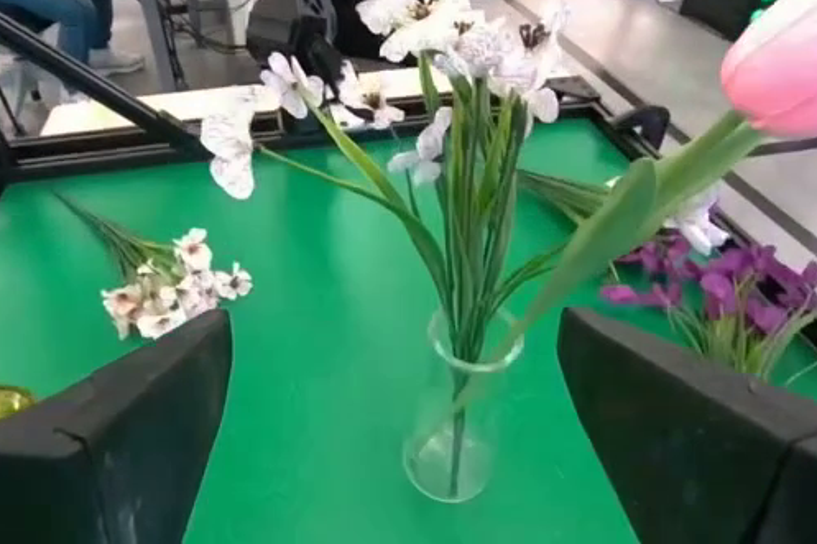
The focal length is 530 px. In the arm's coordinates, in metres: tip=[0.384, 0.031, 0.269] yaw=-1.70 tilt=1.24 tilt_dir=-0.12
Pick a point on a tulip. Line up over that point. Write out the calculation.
Tulip: pixel (794, 61)
Where the gripper would land: below the picture
Offset right in the picture ≈ 0.094 m
Offset up in the picture ≈ 0.044 m
Picture right, in the arm's axes = (cos(yaw), sin(yaw)) = (cos(-1.70), sin(-1.70)) = (-0.129, -0.992)
Picture up, in the arm's axes = (-sin(yaw), cos(yaw)) = (0.992, -0.129)
Move = offset right × picture right + offset up × picture up = 0.094 × (-0.129, -0.992) + 0.044 × (0.992, -0.129) = (0.032, -0.099) m
New position = tip + move = (0.384, 0.031) + (0.032, -0.099) = (0.416, -0.068) m
Length of the move = √(0.032² + (-0.099)²) = 0.104 m
Lined up before moving (within 0.02 m)? 0.104 ≥ 0.02, so no
